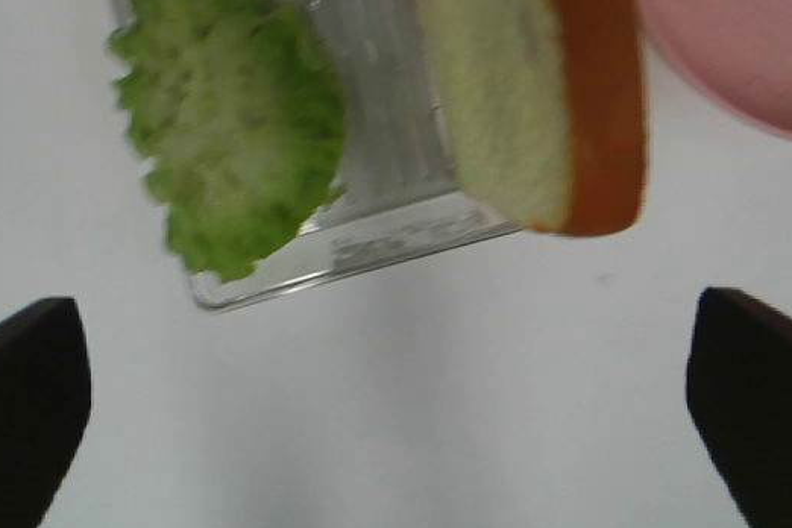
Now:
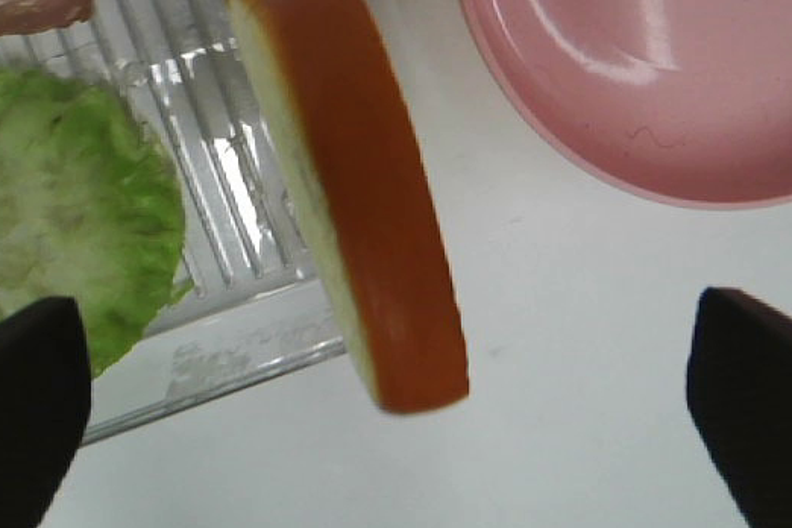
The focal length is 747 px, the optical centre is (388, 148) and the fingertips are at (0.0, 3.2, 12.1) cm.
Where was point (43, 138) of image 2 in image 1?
[242, 46]
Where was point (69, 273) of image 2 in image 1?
[250, 166]
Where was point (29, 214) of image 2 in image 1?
[225, 110]
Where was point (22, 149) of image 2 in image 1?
[225, 53]
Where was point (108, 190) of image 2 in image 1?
[287, 97]
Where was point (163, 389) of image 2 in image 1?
[328, 264]
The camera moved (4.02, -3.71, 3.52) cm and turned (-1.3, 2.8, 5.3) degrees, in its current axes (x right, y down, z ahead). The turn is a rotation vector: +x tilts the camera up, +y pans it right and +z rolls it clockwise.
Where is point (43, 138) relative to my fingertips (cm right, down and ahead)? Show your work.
Same point in image 1: (242, 46)
Lens distortion: small
Without the rotation = (242, 46) rotated by (1.3, -2.8, -5.3) degrees = (193, 43)
Parallax in x = 193 - 43 = 150 px
Pixels from centre = 193 - 388 = -195 px
Depth = (focal length * move right - pixels from centre * move ahead) / parallax = (747 * 4.02 - (-195) * 3.52) / 150 = (3002.94 - (-686.4)) / 150 = 3689.34 / 150 = 24.6 cm
Right of the camera: about -11.2 cm
Down from the camera: about -0.3 cm
From the fingertips = (right, down, depth) - fingertips = (-11.2, -0.3, 24.6) - (0.0, 3.2, 12.1) = (-11.2, -3.5, 12.5) cm
If I closed now, would that point be between the fingertips? no
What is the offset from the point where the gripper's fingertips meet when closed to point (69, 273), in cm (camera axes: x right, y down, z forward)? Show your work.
Same point in image 1: (250, 166)
Lens distortion: small
Without the rotation = (250, 166) rotated by (1.3, -2.8, -5.3) degrees = (214, 164)
Parallax in x = 214 - 69 = 145 px
Pixels from centre = 214 - 388 = -174 px
Depth = (focal length * move right - pixels from centre * move ahead) / parallax = (747 * 4.02 - (-174) * 3.52) / 145 = (3002.94 - (-612.48)) / 145 = 3615.42 / 145 = 24.9 cm
Right of the camera = (x - centre x) * depth / focal length = (69 - 388) * 24.9 / 747 = -10.6 cm
Down from the camera = (y - centre y) * depth / focal length = (273 - 148) * 24.9 / 747 = 4.2 cm
From the fingertips = (right, down, depth) - fingertips = (-10.6, 4.2, 24.9) - (0.0, 3.2, 12.1) = (-10.6, 1.0, 12.8) cm
If I closed now, would that point be between the fingertips? no
